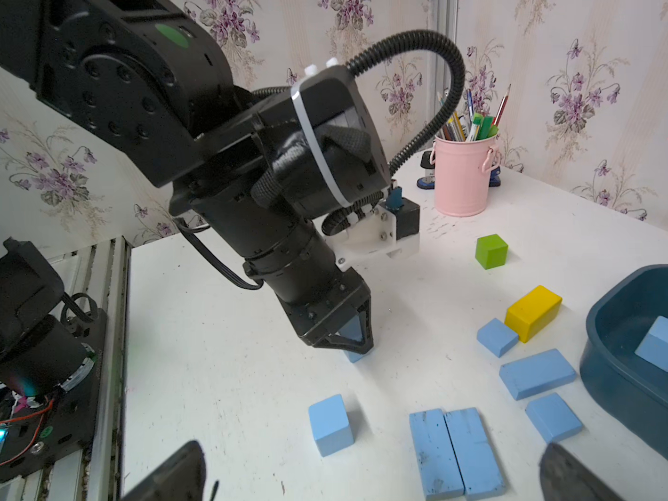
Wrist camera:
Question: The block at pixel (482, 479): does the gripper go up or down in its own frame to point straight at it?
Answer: down

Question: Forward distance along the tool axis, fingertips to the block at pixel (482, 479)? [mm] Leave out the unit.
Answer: 88

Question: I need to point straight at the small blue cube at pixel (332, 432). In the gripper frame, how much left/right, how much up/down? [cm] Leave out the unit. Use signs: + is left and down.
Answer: (3.6, 12.9)

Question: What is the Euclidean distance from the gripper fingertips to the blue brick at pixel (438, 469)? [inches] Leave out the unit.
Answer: 7.0

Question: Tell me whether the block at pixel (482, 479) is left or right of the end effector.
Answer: right

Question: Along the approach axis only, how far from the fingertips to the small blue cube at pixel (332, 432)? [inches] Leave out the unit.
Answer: 4.5

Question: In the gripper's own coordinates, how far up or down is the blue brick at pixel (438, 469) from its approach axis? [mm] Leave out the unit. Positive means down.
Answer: 143

